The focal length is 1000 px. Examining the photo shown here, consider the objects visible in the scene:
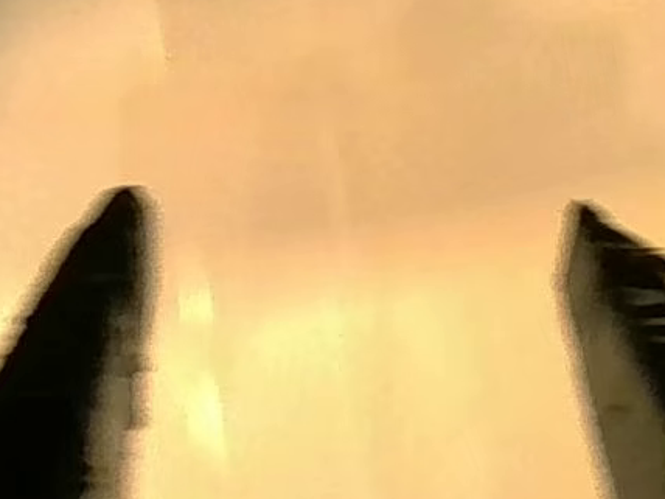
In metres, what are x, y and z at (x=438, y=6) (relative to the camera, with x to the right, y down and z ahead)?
(0.024, -0.055, 0.233)

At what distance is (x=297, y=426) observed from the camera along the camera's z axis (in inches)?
13.50

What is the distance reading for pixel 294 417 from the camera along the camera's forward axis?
1.124 feet

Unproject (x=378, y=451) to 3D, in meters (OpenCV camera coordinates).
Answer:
(0.015, 0.070, 0.347)

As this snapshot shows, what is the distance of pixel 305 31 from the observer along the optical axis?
0.741 feet

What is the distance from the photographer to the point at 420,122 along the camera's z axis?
23.1cm

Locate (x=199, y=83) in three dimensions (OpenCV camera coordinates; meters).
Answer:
(-0.030, -0.037, 0.220)

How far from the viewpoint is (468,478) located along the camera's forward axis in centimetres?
35.3

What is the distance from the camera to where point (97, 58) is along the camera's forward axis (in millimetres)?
216

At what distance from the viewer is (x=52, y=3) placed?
21.4cm

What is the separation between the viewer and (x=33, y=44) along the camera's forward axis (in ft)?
0.700

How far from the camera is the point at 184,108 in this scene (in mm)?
219
